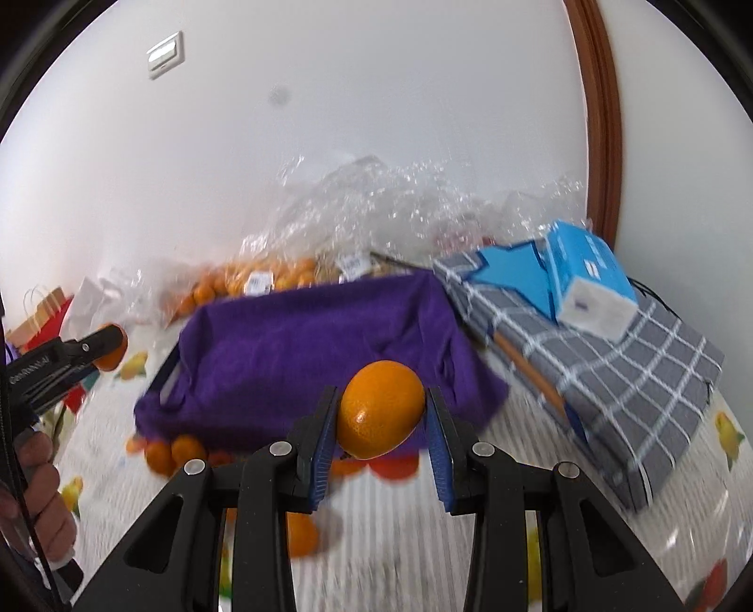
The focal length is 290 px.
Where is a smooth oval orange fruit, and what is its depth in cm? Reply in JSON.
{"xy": [380, 411], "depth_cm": 9.9}
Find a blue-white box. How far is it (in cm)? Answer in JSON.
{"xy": [592, 292], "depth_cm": 22.0}
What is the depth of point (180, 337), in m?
0.308
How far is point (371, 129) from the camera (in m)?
0.399
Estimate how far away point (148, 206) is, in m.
0.424
